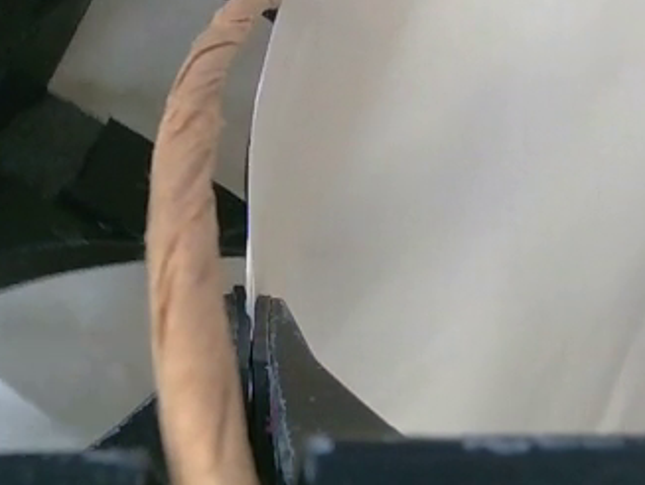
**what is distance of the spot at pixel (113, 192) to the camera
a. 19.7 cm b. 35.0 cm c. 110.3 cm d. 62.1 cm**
a

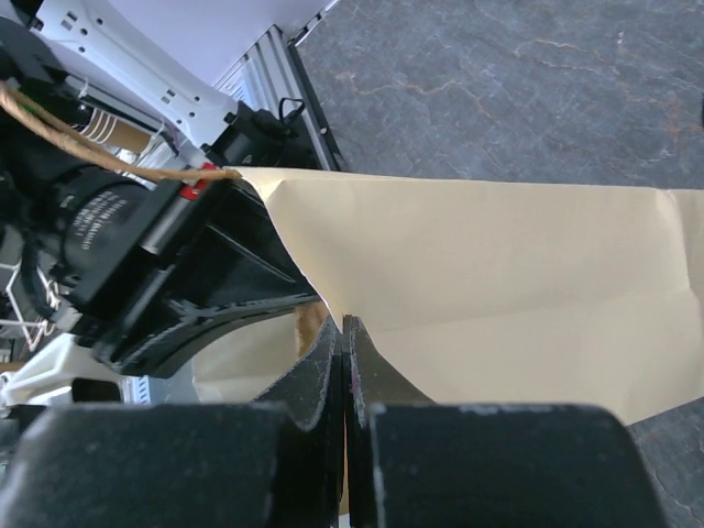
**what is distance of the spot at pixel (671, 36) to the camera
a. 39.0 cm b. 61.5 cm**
a

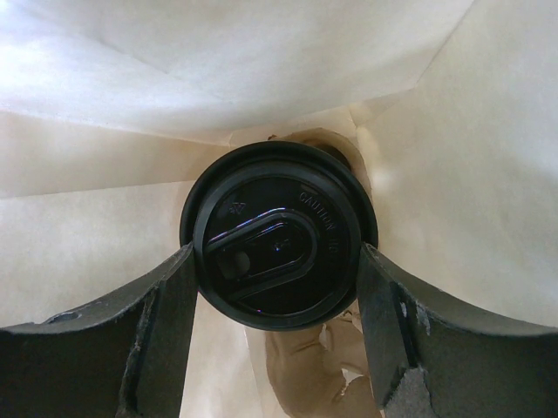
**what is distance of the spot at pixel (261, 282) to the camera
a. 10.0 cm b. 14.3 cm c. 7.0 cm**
b

